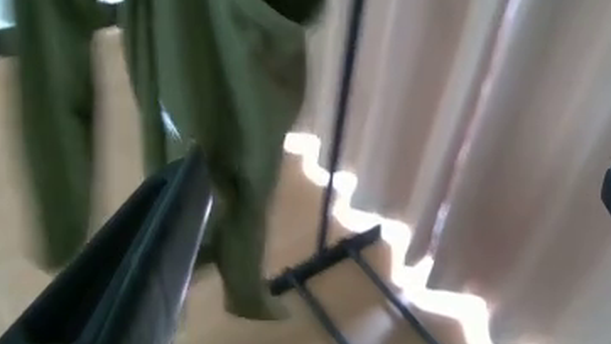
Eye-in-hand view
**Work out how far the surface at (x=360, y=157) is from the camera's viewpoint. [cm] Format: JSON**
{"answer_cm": 124.7}

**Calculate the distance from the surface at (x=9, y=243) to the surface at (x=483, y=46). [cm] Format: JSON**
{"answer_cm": 112.6}

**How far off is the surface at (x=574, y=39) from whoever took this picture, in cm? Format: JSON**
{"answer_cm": 71.2}

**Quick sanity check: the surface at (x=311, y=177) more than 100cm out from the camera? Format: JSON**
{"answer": true}

